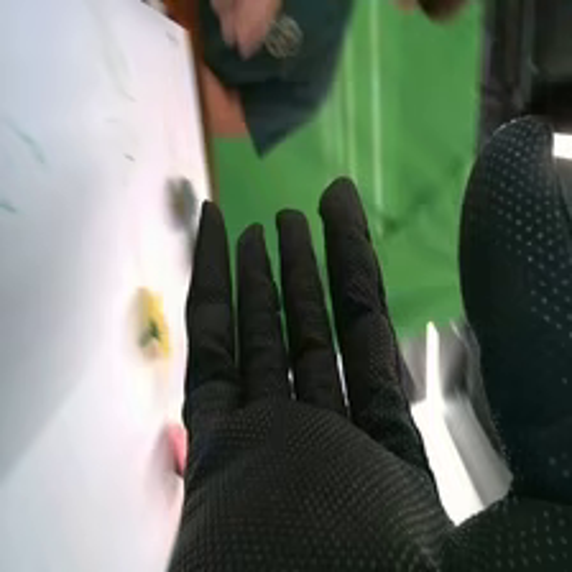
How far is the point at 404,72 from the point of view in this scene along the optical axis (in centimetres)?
135.5

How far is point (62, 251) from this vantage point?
18.1 cm

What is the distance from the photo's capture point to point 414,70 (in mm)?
1350

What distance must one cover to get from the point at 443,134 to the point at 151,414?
151.1cm

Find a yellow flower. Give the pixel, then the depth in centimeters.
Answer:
(151, 325), 26.5 centimeters

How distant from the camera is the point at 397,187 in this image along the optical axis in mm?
1441

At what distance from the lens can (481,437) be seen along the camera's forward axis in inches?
119.96

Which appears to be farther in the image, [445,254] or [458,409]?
[458,409]

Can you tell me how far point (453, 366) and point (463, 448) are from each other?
2.162 ft

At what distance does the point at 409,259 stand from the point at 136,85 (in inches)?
56.74

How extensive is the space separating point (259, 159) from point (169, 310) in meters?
1.163

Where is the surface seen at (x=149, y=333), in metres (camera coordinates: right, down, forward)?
(-0.130, 0.026, 0.268)

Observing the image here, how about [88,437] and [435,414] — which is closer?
[88,437]

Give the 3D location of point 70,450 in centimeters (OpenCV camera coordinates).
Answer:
(-13.5, 5.8, 17.6)

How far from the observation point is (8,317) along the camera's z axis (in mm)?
147

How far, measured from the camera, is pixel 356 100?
1.375m

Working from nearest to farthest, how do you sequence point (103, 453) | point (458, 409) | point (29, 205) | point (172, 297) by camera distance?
point (29, 205)
point (103, 453)
point (172, 297)
point (458, 409)

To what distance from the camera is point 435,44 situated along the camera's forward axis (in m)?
1.327
